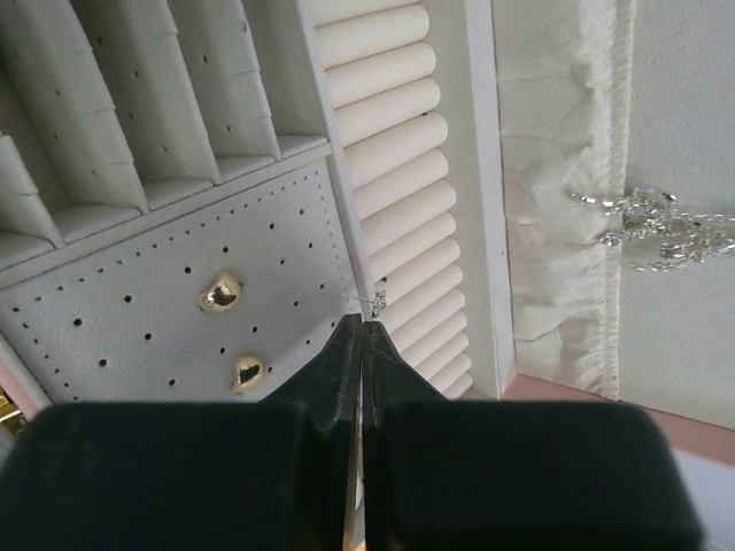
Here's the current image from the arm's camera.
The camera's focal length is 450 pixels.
Of the two, point (55, 302) and point (218, 364), the one nearest the camera is point (55, 302).
Of the two, point (102, 321) and point (648, 226), the one nearest the camera is point (102, 321).
Of the two, point (681, 377) and point (385, 109), the one nearest the camera is point (385, 109).
Looking through the camera, point (586, 75) is about 16 centimetres away.
The distance of point (218, 364) from point (102, 321) is about 4 centimetres.
